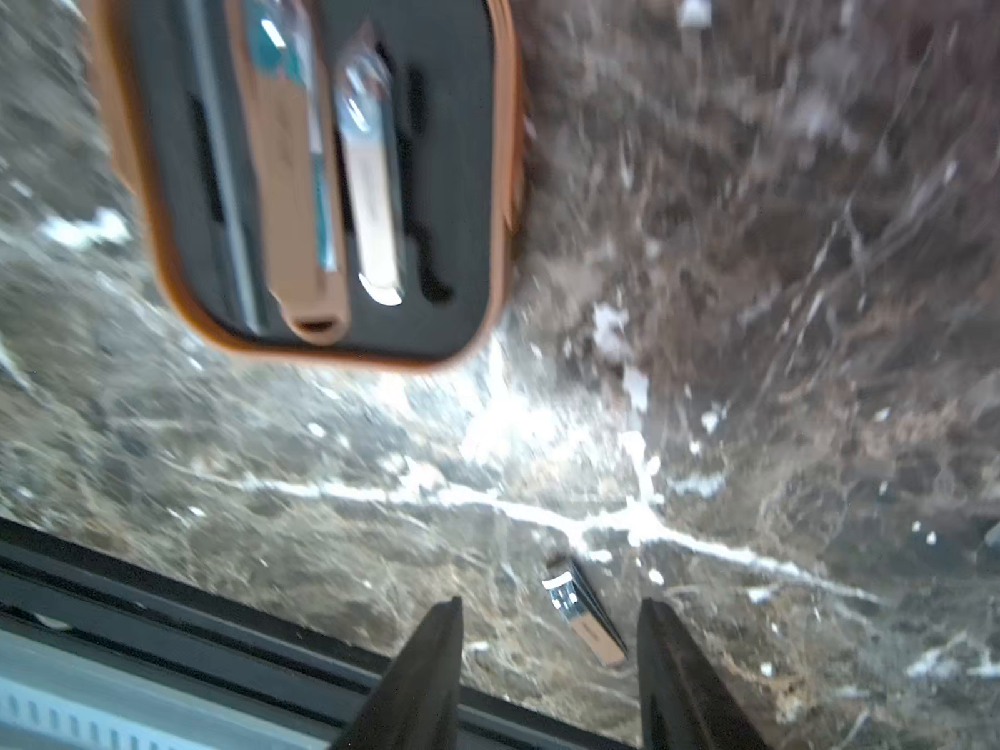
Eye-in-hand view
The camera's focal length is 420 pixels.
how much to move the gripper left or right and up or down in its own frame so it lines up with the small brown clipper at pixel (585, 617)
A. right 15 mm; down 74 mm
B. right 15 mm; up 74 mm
A
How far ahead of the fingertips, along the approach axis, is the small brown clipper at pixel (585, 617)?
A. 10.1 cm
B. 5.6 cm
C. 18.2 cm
B
